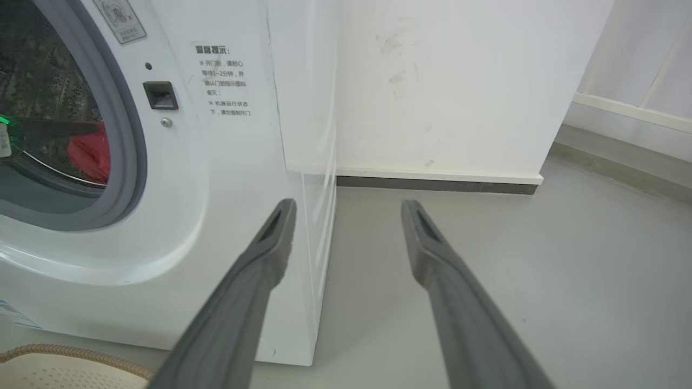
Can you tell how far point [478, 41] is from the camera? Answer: 66.1cm.
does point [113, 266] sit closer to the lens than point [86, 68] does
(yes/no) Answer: No.
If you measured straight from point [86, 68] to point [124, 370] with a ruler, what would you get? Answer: 37.4cm.
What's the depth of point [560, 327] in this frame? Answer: 52.9cm.
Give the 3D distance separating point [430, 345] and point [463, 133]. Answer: 59.2cm.
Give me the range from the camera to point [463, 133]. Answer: 79.6cm.
